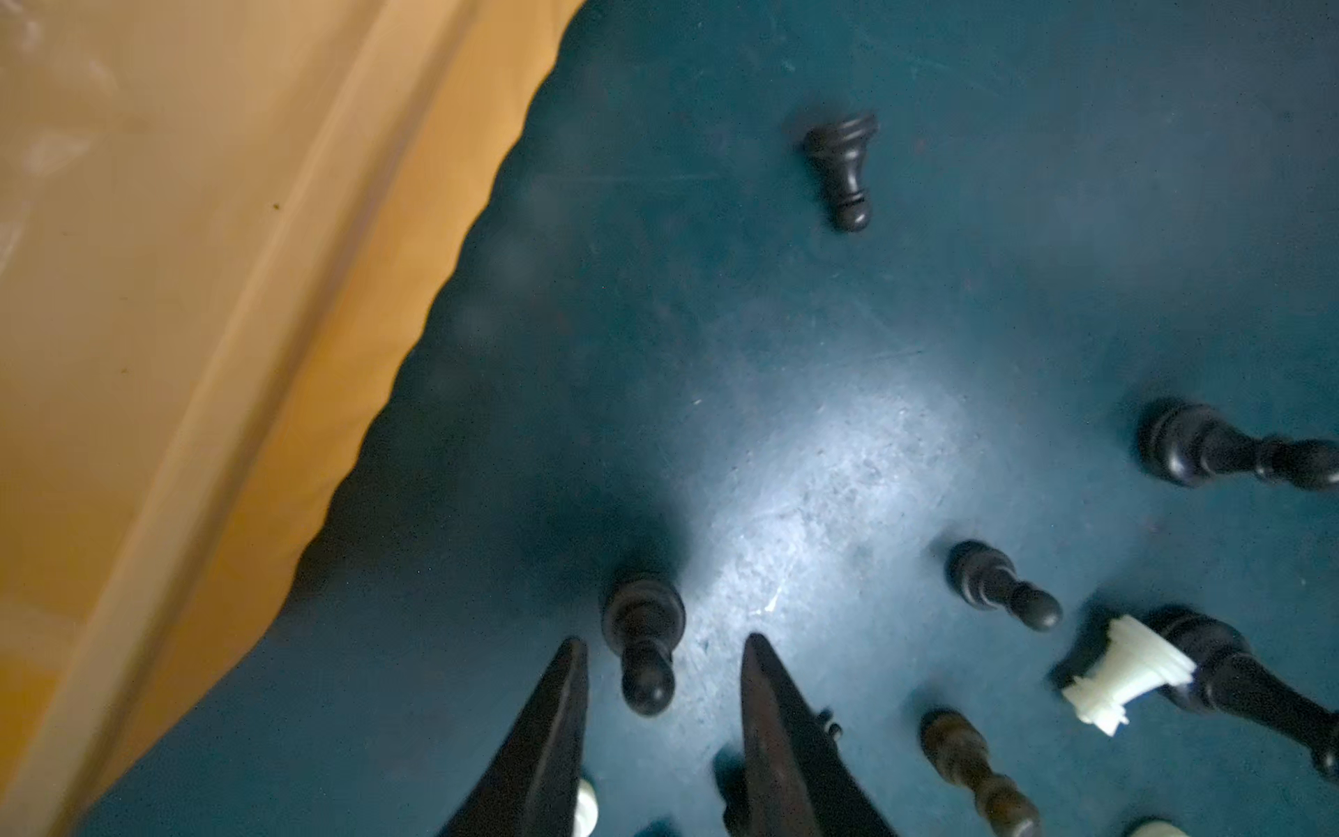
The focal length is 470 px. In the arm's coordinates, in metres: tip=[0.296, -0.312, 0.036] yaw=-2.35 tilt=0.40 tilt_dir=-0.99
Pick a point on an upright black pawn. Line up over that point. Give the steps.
Upright black pawn: pixel (641, 639)
Where the gripper would land: (663, 672)
Offset right in the image ≈ -0.004 m
Offset up in the image ≈ 0.002 m
Image right, in the arm's axes = (cos(yaw), sin(yaw)) = (cos(-2.35), sin(-2.35)) = (-0.703, -0.711)
Image up, in the arm's axes = (-sin(yaw), cos(yaw)) = (0.711, -0.703)
Move = offset right × image right + offset up × image up = -0.004 × (-0.703, -0.711) + 0.002 × (0.711, -0.703) = (0.004, 0.001) m
New position = tip + move = (0.296, -0.312) + (0.004, 0.001) = (0.300, -0.311) m
Length of the move = √(0.004² + 0.001²) = 0.004 m
Lined up to begin with (within 0.02 m)? 0.004 < 0.02, so yes
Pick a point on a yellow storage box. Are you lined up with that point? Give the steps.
Yellow storage box: pixel (180, 289)
Where the gripper would land: (663, 672)
Offset right in the image ≈ -0.103 m
Offset up in the image ≈ 0.075 m
Image right, in the arm's axes = (cos(yaw), sin(yaw)) = (cos(-2.35), sin(-2.35)) = (-0.703, -0.711)
Image up, in the arm's axes = (-sin(yaw), cos(yaw)) = (0.711, -0.703)
Move = offset right × image right + offset up × image up = -0.103 × (-0.703, -0.711) + 0.075 × (0.711, -0.703) = (0.126, 0.021) m
New position = tip + move = (0.296, -0.312) + (0.126, 0.021) = (0.422, -0.291) m
Length of the move = √(0.126² + 0.021²) = 0.128 m
Lined up (within 0.02 m)? 0.128 ≥ 0.02, so no
